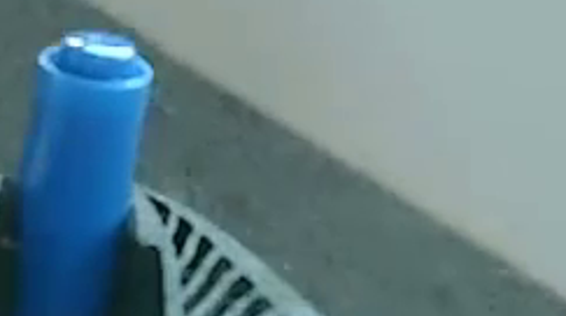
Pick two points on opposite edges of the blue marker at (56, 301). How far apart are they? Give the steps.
Actual size ≈ 1.1 cm
Endpoints: (17, 295), (107, 310)
Size in pixels = √((107 - 17)² + (310 - 295)²) = 91 px
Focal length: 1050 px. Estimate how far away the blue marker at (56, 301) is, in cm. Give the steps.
Distance from the camera = focal length × actual size / size in pixels = 1050 × 1.1 / 91 = 12.7 cm
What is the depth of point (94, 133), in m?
0.116
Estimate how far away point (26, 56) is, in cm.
54.2
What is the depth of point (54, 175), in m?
0.118
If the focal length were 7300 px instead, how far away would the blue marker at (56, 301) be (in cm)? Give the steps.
Distance from the camera = focal length × actual size / size in pixels = 7300 × 1.1 / 91 = 88.2 cm
